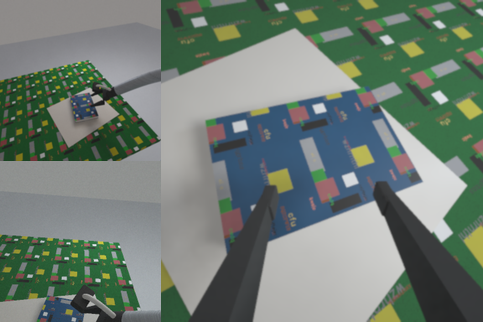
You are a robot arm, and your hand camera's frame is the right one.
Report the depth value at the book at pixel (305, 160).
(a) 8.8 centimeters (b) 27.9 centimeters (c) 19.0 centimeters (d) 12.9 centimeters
c
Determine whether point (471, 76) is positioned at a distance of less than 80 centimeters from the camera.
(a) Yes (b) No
a
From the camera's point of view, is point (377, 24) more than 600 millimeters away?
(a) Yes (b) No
b
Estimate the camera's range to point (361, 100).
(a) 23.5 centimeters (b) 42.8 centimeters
a
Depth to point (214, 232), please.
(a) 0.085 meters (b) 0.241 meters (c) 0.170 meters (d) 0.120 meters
c
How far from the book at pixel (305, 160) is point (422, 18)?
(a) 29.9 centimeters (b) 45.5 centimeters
b
